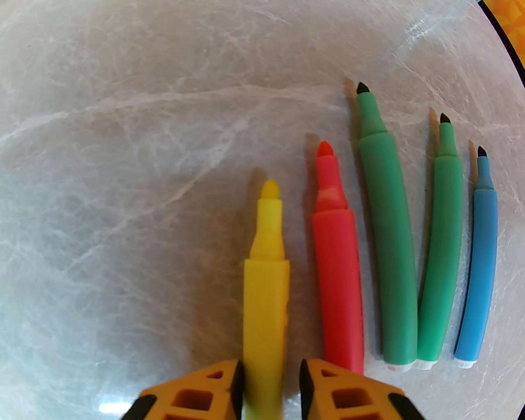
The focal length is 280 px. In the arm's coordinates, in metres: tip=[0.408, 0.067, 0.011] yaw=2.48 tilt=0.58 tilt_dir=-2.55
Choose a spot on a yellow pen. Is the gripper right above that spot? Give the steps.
Yellow pen: at (266, 287)
Going straight down, the gripper lands at: (272, 363)
Gap right in the image ≈ -0.004 m
Gap up in the image ≈ 0.030 m
Image right, in the arm's axes = (cos(yaw), sin(yaw)) = (cos(2.48), sin(2.48)) = (-0.789, 0.614)
Image up, in the arm's axes = (-sin(yaw), cos(yaw)) = (-0.614, -0.789)
Move = gap right · image right + gap up · image up = -0.004 · (-0.789, 0.614) + 0.030 · (-0.614, -0.789) = (-0.015, -0.026) m
Target = tip + move = (0.408, 0.067) + (-0.015, -0.026) = (0.393, 0.041) m
Distance to move = √((-0.015)² + (-0.026)²) = 0.030 m
Lined up (within 0.02 m)? 0.030 ≥ 0.02, so no
